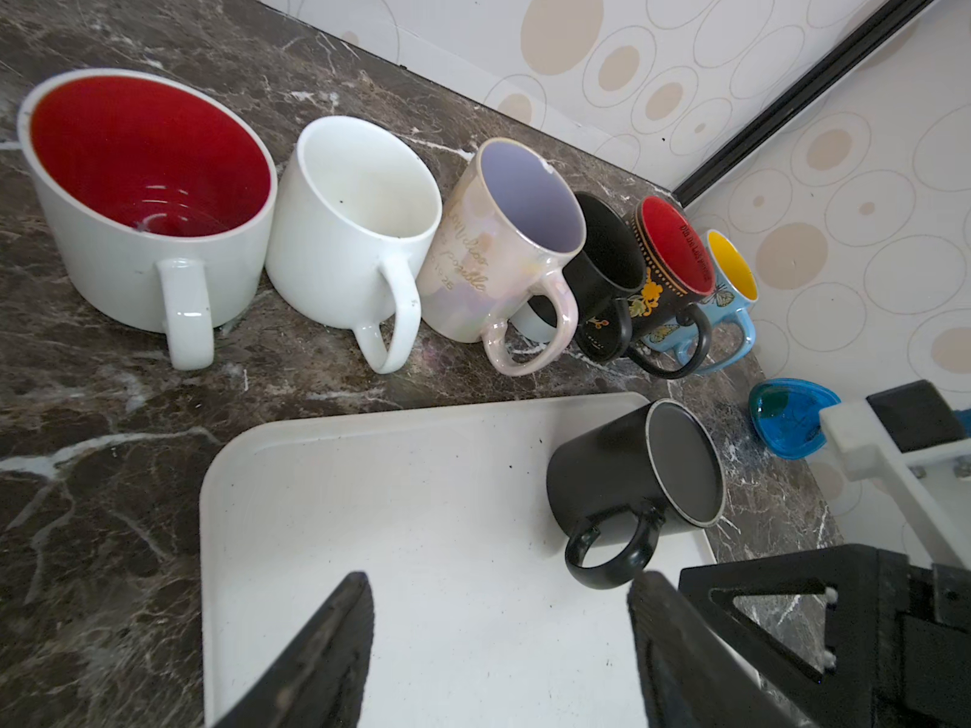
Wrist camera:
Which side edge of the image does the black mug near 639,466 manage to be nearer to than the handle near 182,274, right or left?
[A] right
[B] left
A
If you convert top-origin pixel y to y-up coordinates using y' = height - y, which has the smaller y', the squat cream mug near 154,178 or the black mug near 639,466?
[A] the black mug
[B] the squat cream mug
A
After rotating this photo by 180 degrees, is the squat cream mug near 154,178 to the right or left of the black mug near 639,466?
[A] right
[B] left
A
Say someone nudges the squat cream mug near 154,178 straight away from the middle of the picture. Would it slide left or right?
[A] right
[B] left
B
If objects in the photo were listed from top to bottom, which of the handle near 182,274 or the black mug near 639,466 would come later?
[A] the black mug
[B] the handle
A
